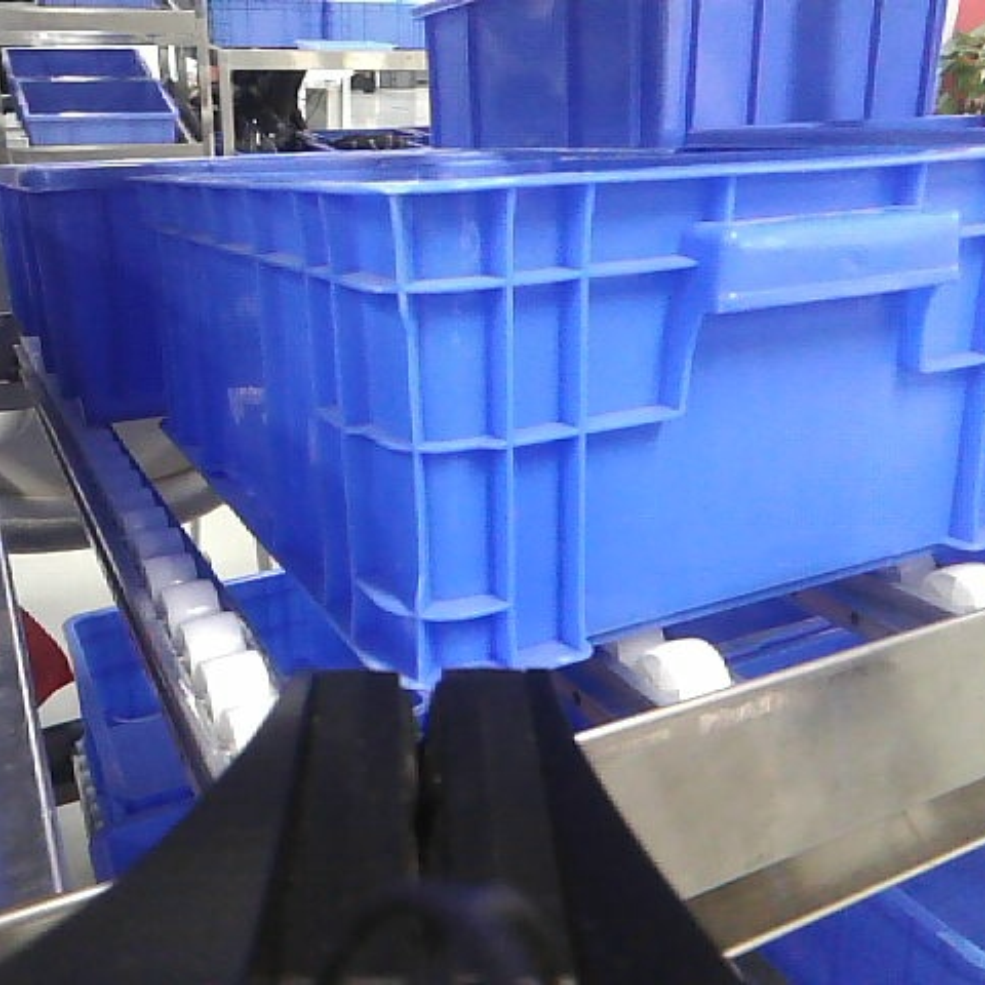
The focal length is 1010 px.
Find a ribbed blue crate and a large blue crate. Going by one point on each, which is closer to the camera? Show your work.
Ribbed blue crate: at (559, 72), depth ~ 87.2 cm
Large blue crate: at (536, 405), depth ~ 32.0 cm
Depths: 32.0 < 87.2
Answer: large blue crate
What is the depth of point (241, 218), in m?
0.411
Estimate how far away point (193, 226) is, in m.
0.490
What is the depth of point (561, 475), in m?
0.328
